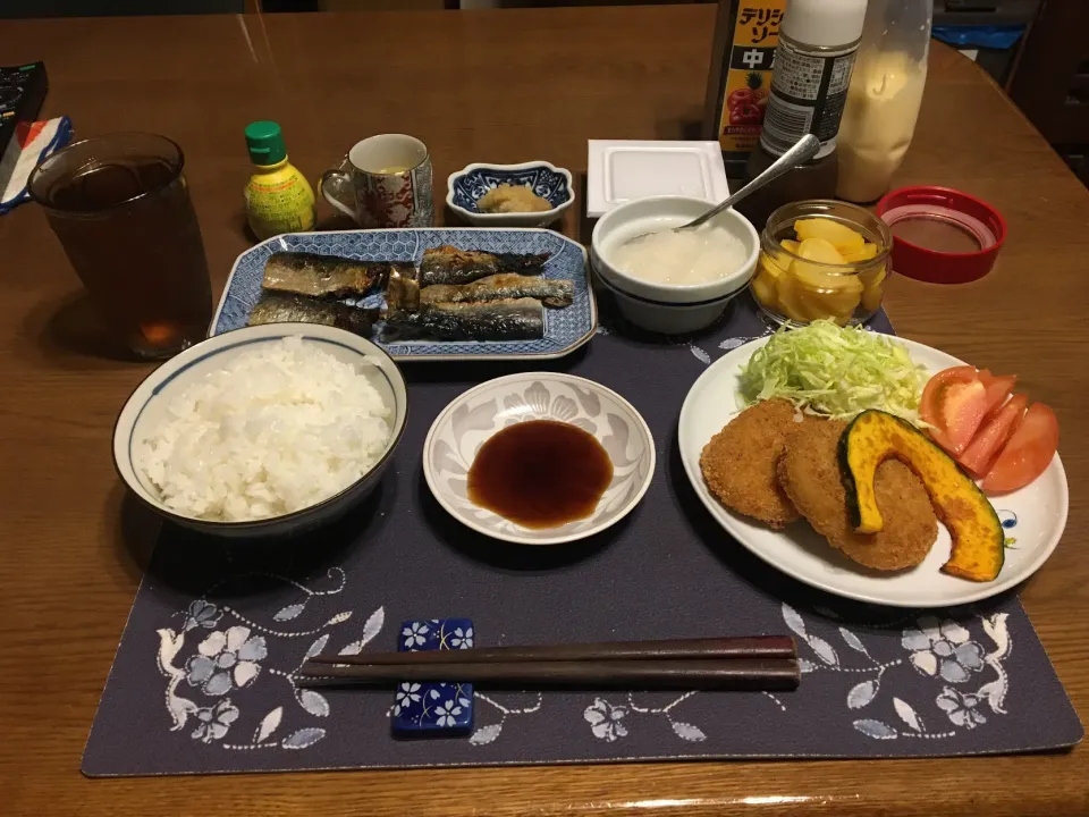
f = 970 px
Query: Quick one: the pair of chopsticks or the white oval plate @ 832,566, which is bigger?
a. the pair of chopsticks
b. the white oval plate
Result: a.
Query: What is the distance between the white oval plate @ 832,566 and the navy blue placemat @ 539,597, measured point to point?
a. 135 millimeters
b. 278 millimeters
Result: a.
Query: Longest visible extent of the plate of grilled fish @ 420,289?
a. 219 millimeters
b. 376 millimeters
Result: a.
